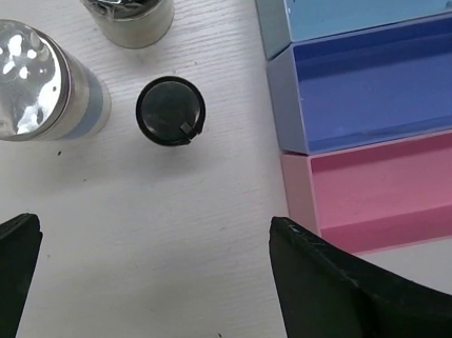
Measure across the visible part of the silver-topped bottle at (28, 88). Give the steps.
Real span ≈ 5.4 cm
Edge pixels: (28, 25), (28, 139)
Span in pixels = 139 - 25 = 114 px
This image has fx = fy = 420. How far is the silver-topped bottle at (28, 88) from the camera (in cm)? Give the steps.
Distance from the camera = focal length · real span / span in pixels = 420 · 5.4 / 114 = 19.9 cm
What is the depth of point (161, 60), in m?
0.341
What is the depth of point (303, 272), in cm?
11.1
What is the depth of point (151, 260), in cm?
35.9
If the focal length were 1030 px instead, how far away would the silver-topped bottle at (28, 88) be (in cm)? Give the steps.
Distance from the camera = focal length · real span / span in pixels = 1030 · 5.4 / 114 = 48.8 cm
